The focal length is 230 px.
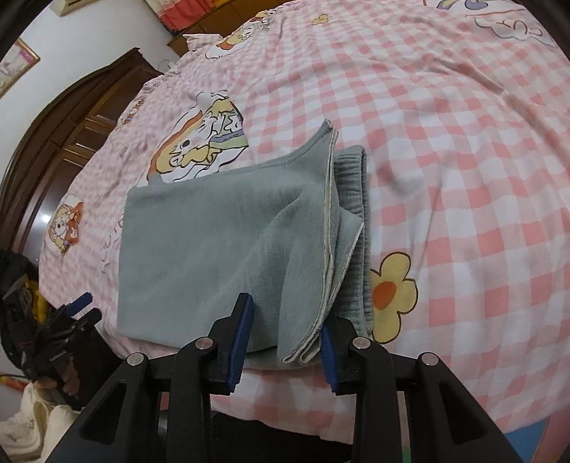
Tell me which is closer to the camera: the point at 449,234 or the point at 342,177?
the point at 449,234

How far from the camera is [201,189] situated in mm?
204

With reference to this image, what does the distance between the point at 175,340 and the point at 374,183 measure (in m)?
0.205

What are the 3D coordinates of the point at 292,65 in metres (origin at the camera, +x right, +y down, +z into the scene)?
(0.012, -0.259, 0.294)

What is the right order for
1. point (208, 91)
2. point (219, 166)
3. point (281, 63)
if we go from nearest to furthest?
1. point (219, 166)
2. point (281, 63)
3. point (208, 91)

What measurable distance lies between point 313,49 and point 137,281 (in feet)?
1.355

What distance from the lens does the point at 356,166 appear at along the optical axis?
0.141 metres

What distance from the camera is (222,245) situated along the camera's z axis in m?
0.174

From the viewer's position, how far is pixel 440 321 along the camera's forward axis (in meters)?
0.098

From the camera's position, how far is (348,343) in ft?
0.257

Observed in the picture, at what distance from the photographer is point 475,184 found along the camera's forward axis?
113 mm

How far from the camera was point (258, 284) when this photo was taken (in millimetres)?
137

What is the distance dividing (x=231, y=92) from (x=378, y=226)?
336 millimetres

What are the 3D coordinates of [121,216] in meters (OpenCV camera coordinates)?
(-0.304, -0.032, 0.353)

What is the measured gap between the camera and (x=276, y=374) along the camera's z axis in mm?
129

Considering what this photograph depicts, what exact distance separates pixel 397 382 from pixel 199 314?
0.485 ft

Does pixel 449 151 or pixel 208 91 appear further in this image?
pixel 208 91

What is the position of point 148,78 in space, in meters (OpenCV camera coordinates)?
(-1.043, -1.194, 1.265)

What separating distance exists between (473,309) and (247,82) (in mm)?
427

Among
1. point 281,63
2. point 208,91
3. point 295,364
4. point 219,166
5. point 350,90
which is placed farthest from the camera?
point 208,91

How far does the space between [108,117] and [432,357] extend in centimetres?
167.8

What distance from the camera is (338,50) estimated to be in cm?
25.4
